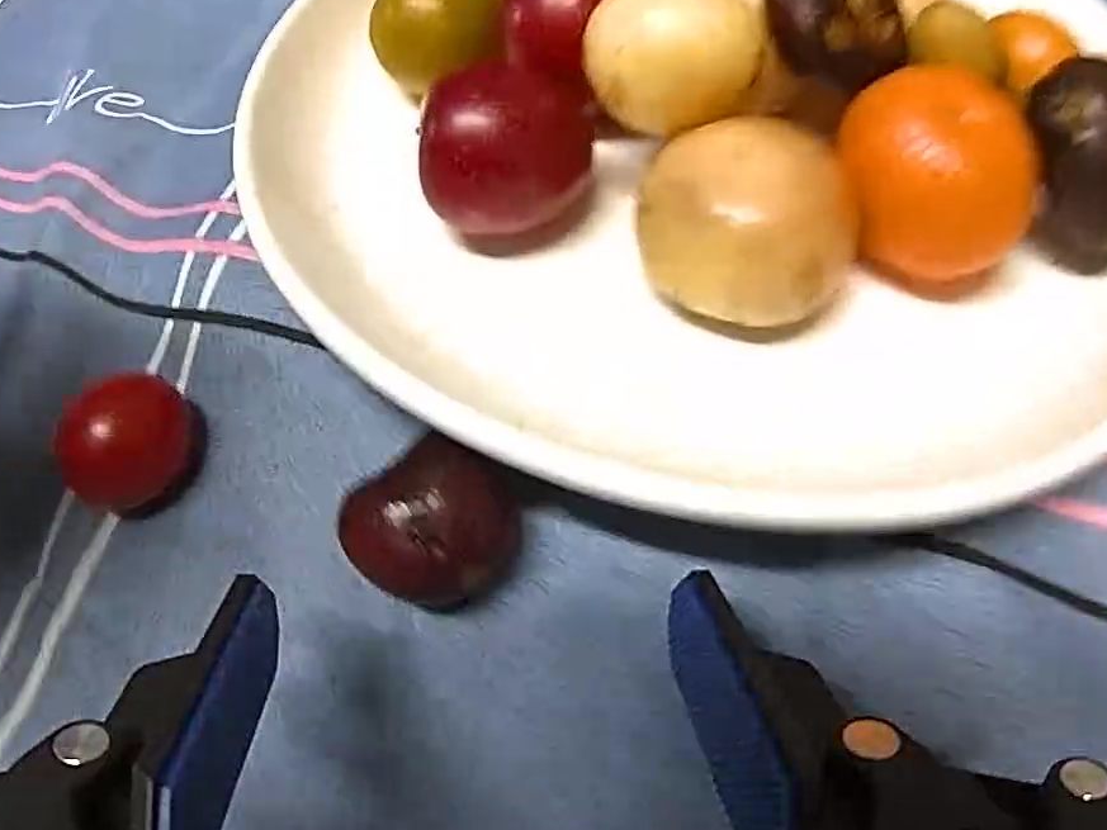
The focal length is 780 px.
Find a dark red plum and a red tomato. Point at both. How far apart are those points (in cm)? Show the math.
Dark red plum: pixel (429, 527), depth ≈ 13.2 cm
Red tomato: pixel (124, 441), depth ≈ 15.3 cm
Difference in the image plane ≈ 6.7 cm
Depth difference = 15.3 - 13.2 = 2.1 cm
Straight-line distance = sqrt(difference in the image plane^2 + depth difference^2) = sqrt(6.7^2 + 2.1^2) = 7.0 cm
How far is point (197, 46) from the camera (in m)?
0.272
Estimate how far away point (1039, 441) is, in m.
0.107
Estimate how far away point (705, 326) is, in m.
0.157
